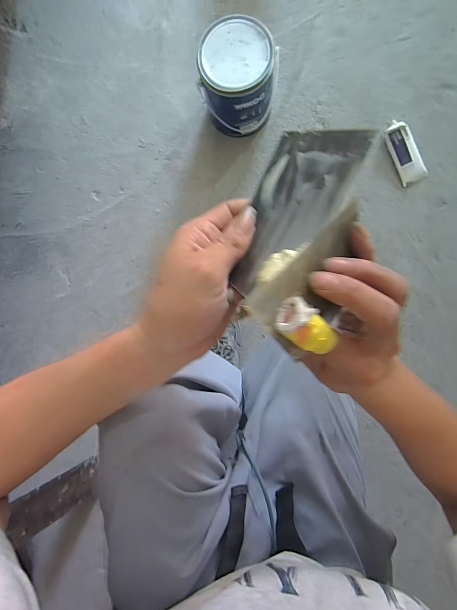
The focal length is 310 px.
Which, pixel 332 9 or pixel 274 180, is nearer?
pixel 274 180

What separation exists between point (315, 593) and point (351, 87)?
2.825 ft

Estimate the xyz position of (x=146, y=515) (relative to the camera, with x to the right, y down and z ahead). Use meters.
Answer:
(-0.074, 0.191, 0.284)

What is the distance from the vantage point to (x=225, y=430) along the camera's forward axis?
0.386 meters

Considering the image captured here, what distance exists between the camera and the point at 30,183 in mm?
784

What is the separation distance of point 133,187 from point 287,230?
2.121 ft

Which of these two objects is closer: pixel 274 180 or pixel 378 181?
pixel 274 180

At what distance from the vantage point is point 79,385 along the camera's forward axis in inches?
9.15

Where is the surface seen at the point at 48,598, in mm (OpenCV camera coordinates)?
(-425, 693, 739)

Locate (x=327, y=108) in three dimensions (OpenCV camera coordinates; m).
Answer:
(0.221, -0.441, 0.699)

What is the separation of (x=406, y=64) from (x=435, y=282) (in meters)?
0.493

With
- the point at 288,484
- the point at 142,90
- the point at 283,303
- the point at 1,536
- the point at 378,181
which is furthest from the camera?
the point at 142,90

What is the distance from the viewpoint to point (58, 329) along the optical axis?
75.9 centimetres

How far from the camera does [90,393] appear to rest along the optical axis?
0.777ft

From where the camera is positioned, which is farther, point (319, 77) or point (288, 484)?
point (319, 77)

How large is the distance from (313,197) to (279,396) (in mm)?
312

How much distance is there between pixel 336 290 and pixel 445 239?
666mm

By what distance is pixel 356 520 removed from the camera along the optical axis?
1.372 feet

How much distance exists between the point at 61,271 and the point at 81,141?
0.325 meters

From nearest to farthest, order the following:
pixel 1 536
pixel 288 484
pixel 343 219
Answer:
1. pixel 343 219
2. pixel 1 536
3. pixel 288 484

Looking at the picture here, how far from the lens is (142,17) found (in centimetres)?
75.8

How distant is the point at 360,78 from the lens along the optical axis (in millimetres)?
705

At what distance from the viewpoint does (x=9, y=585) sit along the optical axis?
207 mm
